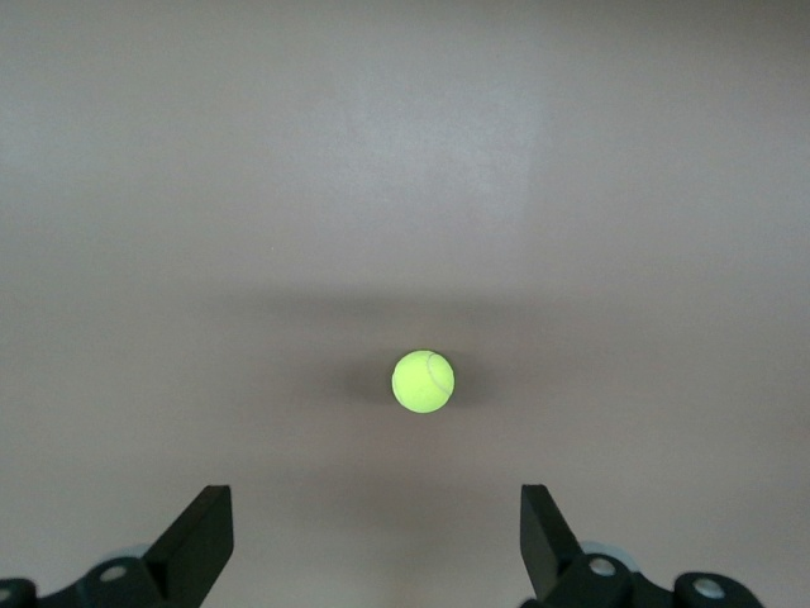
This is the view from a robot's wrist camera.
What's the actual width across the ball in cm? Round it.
~6 centimeters
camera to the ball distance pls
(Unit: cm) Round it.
~47 centimeters
